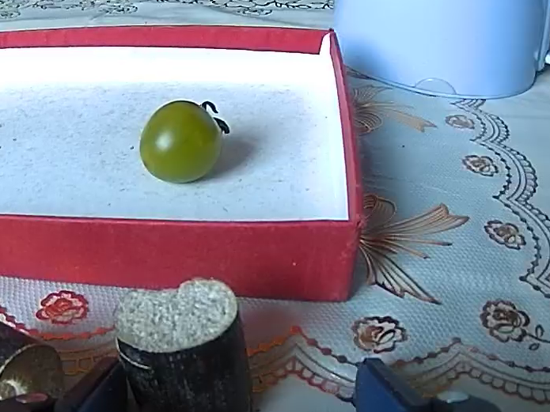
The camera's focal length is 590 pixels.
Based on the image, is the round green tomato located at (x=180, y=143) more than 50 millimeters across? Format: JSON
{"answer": false}
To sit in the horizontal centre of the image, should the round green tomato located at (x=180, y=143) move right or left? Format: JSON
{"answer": "right"}
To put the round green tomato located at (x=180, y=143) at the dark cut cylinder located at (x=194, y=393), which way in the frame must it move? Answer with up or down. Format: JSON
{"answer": "down"}
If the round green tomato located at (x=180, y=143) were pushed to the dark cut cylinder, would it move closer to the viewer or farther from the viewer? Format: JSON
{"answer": "closer"}
